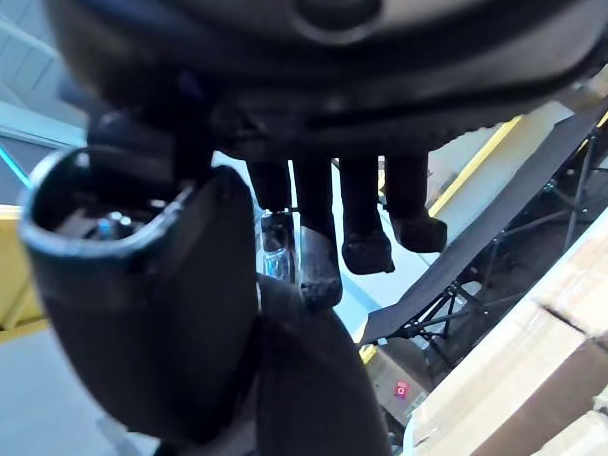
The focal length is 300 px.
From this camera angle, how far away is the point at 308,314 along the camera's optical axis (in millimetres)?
87

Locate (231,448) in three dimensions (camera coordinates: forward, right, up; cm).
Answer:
(6.6, -1.6, -4.8)

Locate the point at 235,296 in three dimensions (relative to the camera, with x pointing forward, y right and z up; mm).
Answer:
(66, -15, -15)

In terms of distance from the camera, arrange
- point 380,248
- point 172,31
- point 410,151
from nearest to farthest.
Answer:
point 172,31 < point 410,151 < point 380,248

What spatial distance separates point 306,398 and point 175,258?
4.7 cm

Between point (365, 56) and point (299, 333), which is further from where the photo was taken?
point (299, 333)

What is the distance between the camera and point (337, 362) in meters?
0.08

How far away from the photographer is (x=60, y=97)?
0.06 metres

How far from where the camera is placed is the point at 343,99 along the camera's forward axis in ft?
0.18

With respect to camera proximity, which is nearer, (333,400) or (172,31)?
(172,31)

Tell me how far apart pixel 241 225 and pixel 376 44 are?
0.135ft

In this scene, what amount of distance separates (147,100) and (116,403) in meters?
0.06

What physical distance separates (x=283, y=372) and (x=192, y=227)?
4.4 centimetres

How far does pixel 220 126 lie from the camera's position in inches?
2.31

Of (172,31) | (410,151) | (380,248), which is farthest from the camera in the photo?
(380,248)

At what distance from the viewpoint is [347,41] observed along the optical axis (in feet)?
0.16

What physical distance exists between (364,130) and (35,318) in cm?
74.2

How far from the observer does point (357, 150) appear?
67 millimetres

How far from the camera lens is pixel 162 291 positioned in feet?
0.16

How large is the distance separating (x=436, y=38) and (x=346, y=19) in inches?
0.60

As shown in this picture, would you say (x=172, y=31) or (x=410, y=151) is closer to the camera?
(x=172, y=31)

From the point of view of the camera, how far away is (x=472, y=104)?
2.30 inches

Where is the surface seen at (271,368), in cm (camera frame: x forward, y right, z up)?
(7.3, -0.8, -3.4)
